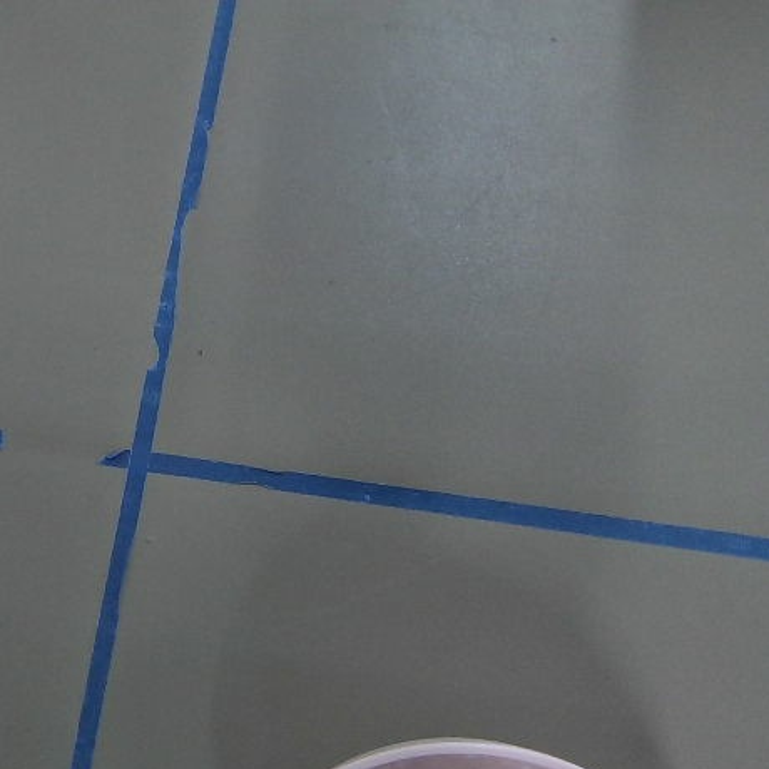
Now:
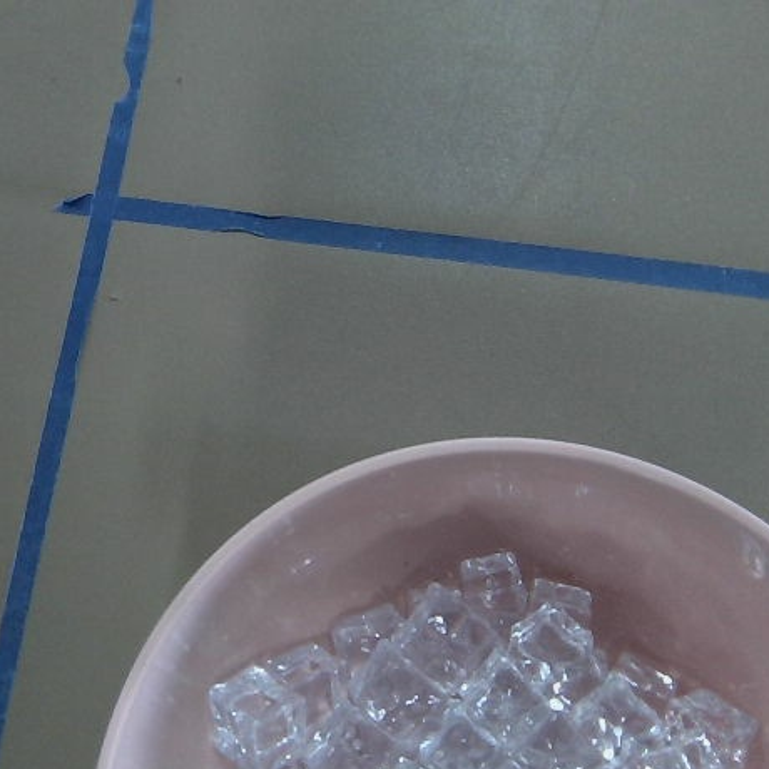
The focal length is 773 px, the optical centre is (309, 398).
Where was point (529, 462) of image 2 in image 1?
[484, 757]
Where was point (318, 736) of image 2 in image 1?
out of view
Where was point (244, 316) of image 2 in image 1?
[258, 558]
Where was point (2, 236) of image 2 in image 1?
[54, 485]
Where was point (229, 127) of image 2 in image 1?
[243, 394]
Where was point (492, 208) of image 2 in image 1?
[460, 467]
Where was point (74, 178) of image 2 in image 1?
[114, 435]
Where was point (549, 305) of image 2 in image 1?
[508, 551]
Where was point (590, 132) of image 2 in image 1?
[540, 404]
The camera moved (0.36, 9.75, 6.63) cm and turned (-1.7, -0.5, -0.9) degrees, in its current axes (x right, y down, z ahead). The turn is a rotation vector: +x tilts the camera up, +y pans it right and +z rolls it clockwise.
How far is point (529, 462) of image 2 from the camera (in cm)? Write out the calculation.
Match in image 1: (484, 757)
Lens distortion: small
With the camera's turn undone = (484, 757) rotated by (1.7, 0.5, 0.9) degrees = (483, 733)
Disparity in y = 733 - 462 = 271 px
Pixels from centre = 733 - 398 = 335 px
Depth = (focal length * move down - pixels from centre * move ahead) / disparity = (773 * 9.75 - 335 * 6.63) / 271 = (7536.75 - 2221.05) / 271 = 5315.7 / 271 = 19.6 cm
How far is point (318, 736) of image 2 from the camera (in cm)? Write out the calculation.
Match in image 1: out of view, so can't triangulate
Estimated depth ≈ 23.9 cm
